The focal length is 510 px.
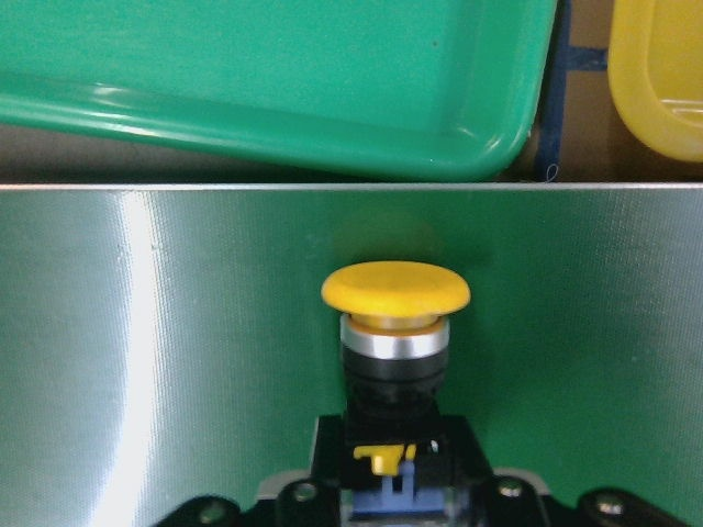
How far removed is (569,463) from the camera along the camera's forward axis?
166 mm

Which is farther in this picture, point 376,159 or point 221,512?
point 376,159

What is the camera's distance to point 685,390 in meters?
0.162

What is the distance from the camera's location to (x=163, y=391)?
16.0 cm

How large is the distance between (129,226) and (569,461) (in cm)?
15.7

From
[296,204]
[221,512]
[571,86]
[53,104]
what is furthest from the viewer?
[571,86]

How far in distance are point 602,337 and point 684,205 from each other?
4.6 centimetres

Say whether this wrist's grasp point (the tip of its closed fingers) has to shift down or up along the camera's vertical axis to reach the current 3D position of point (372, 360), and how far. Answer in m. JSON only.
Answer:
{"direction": "up", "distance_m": 0.032}

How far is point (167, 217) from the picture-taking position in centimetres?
15.0

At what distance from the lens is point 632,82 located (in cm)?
18.1

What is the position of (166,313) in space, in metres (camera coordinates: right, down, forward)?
(-0.057, 0.015, 0.156)

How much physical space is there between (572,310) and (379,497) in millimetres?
80

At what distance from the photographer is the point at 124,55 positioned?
0.674 ft

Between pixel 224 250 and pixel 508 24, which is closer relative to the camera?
pixel 224 250

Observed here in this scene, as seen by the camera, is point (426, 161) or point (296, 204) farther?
point (426, 161)

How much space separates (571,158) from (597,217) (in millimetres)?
74

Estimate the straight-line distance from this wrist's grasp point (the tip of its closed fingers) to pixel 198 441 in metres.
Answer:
0.062

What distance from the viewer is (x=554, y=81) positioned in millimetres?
210

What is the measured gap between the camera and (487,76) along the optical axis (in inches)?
7.81

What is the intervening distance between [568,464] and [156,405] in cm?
13.4

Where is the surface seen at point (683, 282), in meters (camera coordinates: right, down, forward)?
(0.101, 0.006, 0.156)

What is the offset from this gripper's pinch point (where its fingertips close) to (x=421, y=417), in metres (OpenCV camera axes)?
(0.007, -0.015, -0.020)

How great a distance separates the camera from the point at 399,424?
0.138m

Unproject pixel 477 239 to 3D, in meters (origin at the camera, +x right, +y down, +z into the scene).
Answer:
(0.037, -0.007, 0.153)

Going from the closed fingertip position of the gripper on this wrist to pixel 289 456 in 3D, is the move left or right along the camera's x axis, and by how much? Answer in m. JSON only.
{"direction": "left", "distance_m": 0.033}

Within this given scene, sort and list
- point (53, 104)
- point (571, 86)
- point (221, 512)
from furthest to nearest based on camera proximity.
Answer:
point (571, 86) > point (53, 104) > point (221, 512)

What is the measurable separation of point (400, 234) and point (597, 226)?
59 millimetres
